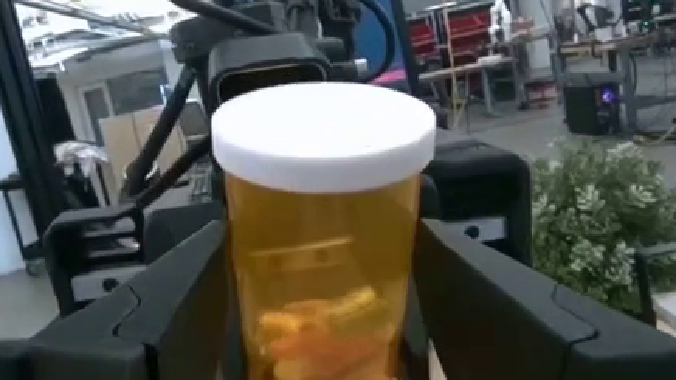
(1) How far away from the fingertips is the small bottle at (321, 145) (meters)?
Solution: approx. 0.027 m
